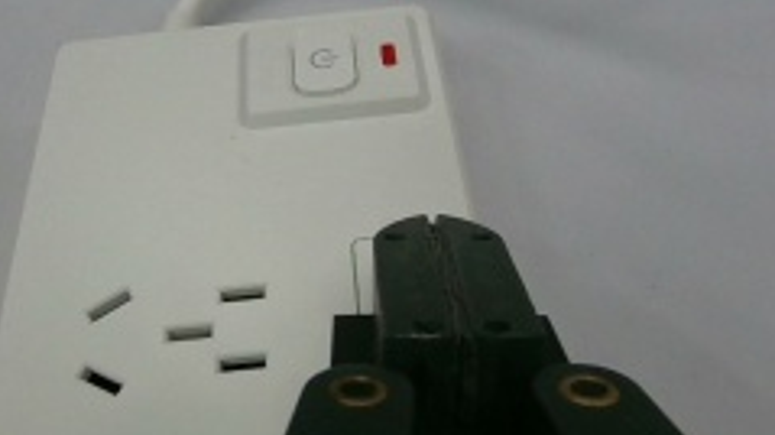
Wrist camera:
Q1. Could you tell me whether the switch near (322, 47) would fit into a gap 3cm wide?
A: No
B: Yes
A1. B

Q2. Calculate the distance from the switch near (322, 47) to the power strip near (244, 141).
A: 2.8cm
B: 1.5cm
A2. A

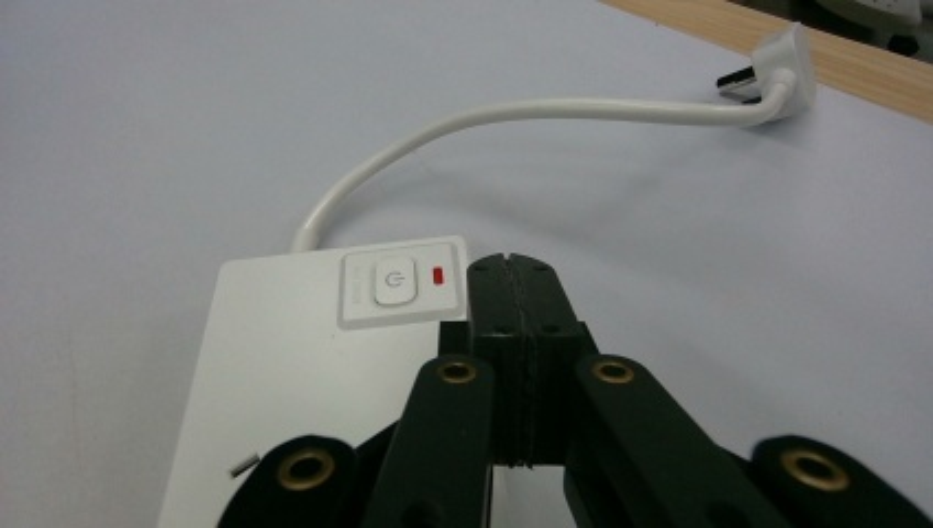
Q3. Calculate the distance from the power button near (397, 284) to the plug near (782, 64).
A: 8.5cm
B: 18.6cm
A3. B

